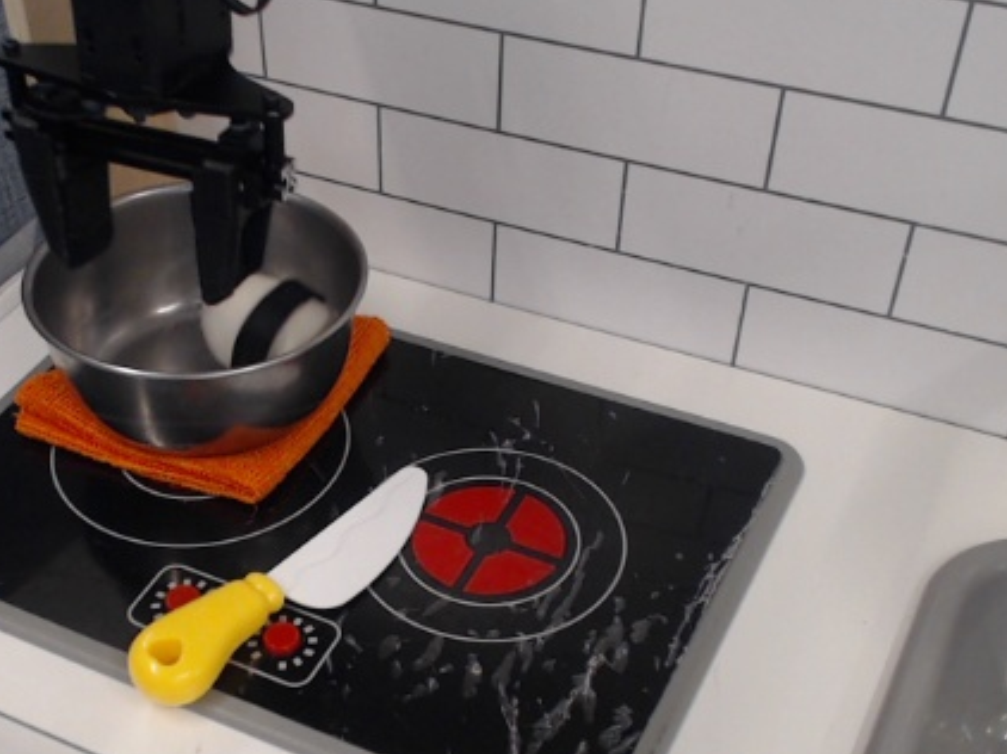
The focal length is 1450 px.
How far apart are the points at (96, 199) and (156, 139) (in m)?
0.045
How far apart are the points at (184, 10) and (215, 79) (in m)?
0.021
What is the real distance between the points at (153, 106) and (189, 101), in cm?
1.1
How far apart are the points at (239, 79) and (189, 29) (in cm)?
2.0
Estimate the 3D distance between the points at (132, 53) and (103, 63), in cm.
1.2
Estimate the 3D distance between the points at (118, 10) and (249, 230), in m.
0.080
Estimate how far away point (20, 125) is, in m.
0.452
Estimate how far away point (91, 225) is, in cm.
48.6
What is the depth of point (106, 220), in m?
0.492
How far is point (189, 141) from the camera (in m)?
0.447
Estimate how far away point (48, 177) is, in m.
0.460
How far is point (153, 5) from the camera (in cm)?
41.2
